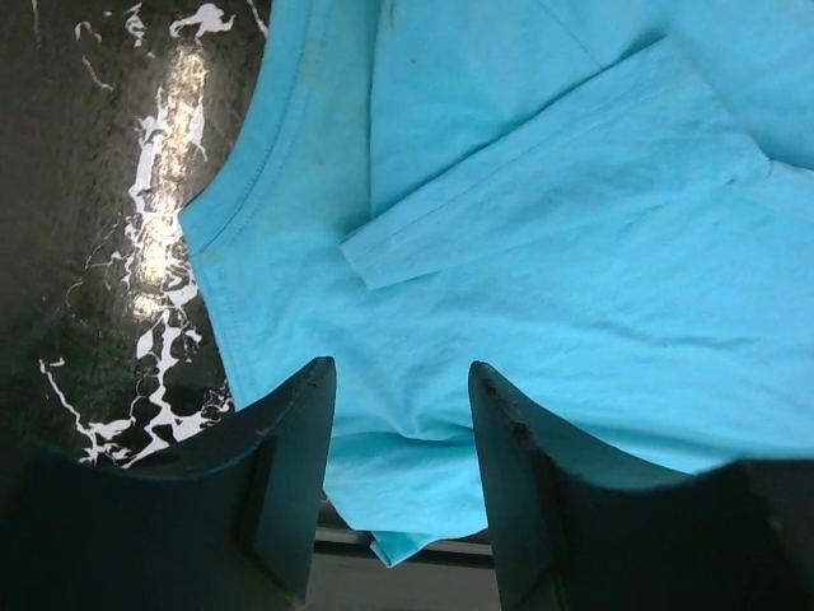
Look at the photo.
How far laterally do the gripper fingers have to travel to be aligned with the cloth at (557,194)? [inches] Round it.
Should be 3 inches right.
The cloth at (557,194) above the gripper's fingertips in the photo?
Yes.
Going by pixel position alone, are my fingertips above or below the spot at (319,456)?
The fingertips appear above the spot at (319,456) in the frame.
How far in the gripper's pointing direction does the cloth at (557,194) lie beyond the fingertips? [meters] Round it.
It's 0.11 meters.
